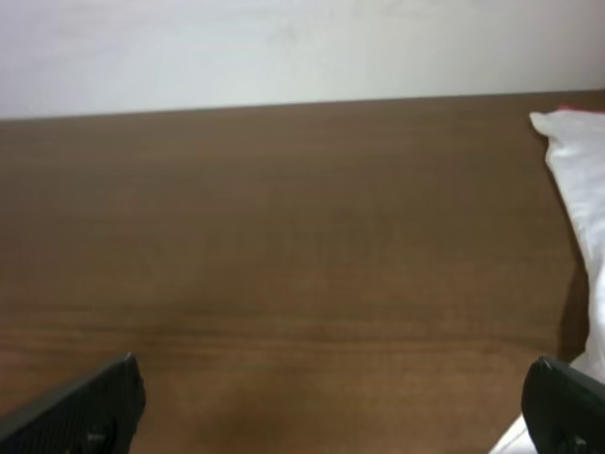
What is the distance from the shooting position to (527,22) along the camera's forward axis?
0.507 metres

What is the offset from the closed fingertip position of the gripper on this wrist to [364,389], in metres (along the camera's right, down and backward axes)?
(0.034, 0.071, -0.169)

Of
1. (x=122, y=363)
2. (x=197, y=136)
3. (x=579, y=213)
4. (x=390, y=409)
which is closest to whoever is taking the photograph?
(x=122, y=363)

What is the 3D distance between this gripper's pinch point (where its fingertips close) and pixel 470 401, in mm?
197

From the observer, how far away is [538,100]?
54.6 centimetres

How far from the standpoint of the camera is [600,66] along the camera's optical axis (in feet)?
1.742

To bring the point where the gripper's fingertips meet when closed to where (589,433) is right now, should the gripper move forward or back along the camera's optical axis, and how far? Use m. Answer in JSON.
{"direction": "back", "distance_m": 0.026}

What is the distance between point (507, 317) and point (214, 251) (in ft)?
0.831

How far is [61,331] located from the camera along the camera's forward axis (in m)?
0.334

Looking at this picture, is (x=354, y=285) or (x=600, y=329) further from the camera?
(x=354, y=285)

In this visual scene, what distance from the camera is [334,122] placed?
0.555 meters

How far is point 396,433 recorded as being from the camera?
24.0cm

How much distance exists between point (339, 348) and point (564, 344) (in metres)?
0.155

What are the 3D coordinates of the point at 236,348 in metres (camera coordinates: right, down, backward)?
(-0.047, 0.088, -0.300)

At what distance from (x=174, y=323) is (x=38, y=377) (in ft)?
0.317

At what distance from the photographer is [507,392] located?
24.9 cm

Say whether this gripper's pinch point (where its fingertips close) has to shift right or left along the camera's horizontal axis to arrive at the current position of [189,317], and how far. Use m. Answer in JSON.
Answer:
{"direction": "left", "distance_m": 0.095}

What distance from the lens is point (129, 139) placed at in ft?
1.910

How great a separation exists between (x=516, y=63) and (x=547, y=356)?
17.35 inches

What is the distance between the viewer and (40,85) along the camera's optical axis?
0.633 metres

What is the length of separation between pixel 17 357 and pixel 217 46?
439 mm

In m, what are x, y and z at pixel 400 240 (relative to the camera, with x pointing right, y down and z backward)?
(0.089, 0.012, -0.366)

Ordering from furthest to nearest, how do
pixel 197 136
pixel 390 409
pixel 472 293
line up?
1. pixel 197 136
2. pixel 472 293
3. pixel 390 409

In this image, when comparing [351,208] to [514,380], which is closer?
[514,380]

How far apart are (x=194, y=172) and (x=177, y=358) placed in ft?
0.837

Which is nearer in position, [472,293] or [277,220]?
[472,293]

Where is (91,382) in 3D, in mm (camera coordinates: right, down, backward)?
(-39, 29, -79)
